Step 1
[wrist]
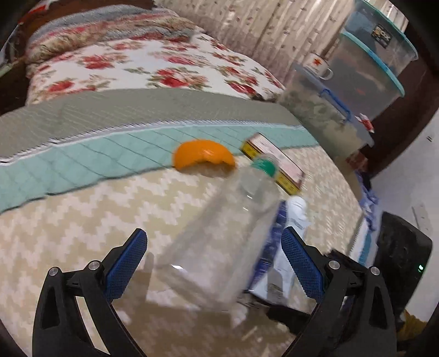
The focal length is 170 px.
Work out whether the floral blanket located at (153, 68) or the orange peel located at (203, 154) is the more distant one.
the floral blanket
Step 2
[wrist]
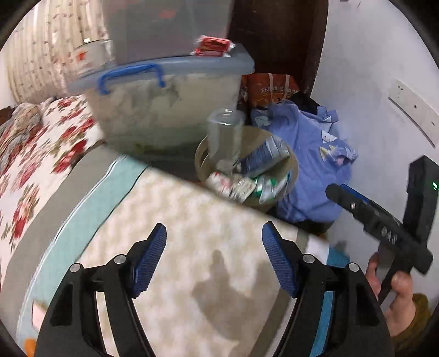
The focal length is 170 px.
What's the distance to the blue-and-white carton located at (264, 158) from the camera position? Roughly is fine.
~36 centimeters
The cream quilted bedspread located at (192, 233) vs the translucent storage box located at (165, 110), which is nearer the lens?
the cream quilted bedspread
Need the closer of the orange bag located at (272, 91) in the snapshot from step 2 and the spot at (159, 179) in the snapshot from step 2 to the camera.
the spot at (159, 179) in the snapshot from step 2
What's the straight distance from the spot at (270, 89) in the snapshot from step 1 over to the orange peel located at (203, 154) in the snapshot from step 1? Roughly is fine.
~93 centimeters
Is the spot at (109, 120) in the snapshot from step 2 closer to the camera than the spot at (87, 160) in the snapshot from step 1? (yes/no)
no
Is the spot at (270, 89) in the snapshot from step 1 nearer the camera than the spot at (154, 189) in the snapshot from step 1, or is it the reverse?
the spot at (154, 189) in the snapshot from step 1
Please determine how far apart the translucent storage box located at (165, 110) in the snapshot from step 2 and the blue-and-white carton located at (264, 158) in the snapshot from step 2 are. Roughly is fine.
~25 centimeters
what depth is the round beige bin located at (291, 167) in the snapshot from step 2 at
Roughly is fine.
~34 centimeters
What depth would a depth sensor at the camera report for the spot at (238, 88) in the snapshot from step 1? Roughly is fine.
~65 centimeters
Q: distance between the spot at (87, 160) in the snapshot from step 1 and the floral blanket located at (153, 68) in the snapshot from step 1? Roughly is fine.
~57 centimeters
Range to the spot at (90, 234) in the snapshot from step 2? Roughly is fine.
~21 centimeters
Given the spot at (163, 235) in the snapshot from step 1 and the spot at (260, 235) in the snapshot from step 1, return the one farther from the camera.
the spot at (163, 235) in the snapshot from step 1
